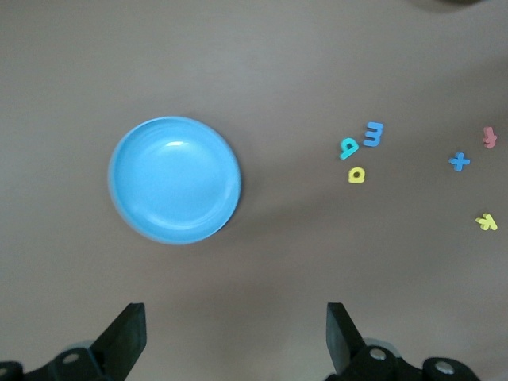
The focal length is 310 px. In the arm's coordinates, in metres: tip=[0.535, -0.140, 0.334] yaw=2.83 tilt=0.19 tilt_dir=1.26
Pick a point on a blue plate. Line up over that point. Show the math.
Blue plate: pixel (175, 180)
Going straight down, the gripper lands at: (249, 174)
Offset right in the picture ≈ -0.115 m
Offset up in the picture ≈ -0.005 m
Picture right, in the arm's axes = (cos(yaw), sin(yaw)) = (cos(2.83), sin(2.83)) = (-0.952, 0.307)
Picture up, in the arm's axes = (-sin(yaw), cos(yaw)) = (-0.307, -0.952)
Move = offset right × picture right + offset up × picture up = -0.115 × (-0.952, 0.307) + (-0.005) × (-0.307, -0.952) = (0.111, -0.031) m
Target = tip + move = (0.535, -0.140) + (0.111, -0.031) = (0.646, -0.171) m
Length of the move = √(0.111² + (-0.031)²) = 0.115 m
Lined up to begin with (within 0.02 m)? 0.115 ≥ 0.02, so no
